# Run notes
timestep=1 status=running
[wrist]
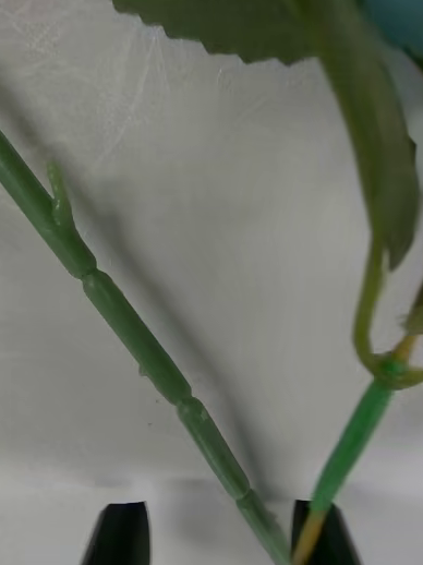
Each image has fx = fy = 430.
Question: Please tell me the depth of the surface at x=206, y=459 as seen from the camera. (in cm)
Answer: about 10.5 cm

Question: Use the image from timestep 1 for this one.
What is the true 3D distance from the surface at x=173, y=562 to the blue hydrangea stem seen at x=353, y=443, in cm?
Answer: about 6.5 cm

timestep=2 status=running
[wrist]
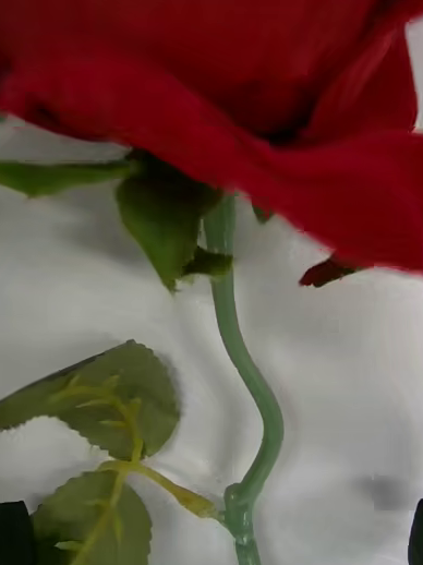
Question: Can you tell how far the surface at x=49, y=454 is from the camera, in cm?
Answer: about 10.7 cm

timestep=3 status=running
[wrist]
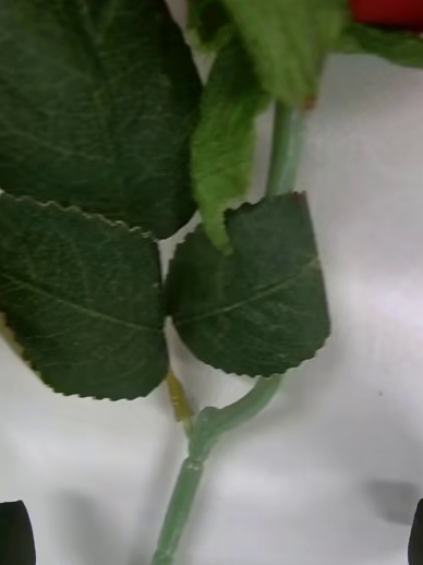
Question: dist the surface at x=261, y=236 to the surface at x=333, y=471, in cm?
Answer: about 6.6 cm

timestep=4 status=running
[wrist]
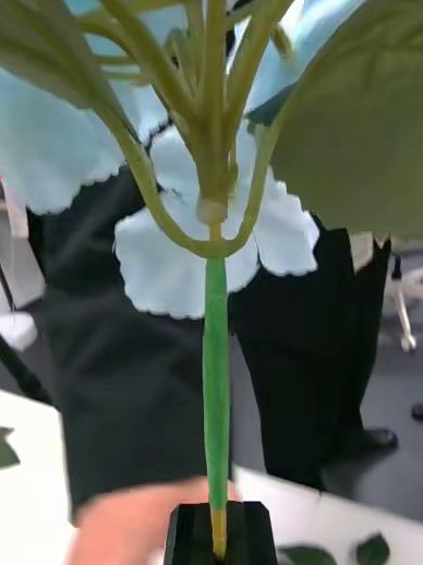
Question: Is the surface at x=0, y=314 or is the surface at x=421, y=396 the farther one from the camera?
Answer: the surface at x=0, y=314

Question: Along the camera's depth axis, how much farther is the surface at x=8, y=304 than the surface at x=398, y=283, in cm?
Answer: about 55.5 cm

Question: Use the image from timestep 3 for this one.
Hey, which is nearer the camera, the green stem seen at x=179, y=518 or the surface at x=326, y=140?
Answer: the surface at x=326, y=140

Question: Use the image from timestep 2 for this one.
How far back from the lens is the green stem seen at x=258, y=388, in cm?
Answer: about 10.1 cm

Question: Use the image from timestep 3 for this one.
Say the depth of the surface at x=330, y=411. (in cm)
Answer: about 10.2 cm

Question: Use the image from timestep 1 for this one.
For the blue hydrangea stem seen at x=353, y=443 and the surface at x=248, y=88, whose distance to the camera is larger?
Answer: the blue hydrangea stem seen at x=353, y=443

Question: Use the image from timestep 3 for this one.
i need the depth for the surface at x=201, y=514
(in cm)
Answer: about 11.2 cm

